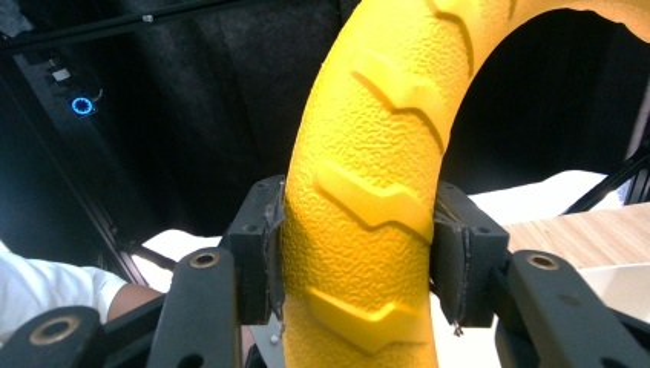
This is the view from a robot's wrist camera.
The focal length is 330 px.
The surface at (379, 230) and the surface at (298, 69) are 1096 millimetres apart.
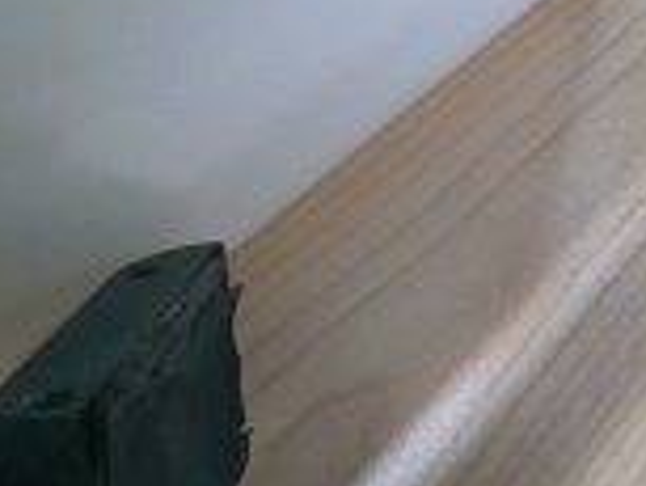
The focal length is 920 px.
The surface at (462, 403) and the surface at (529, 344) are 14 millimetres apart.
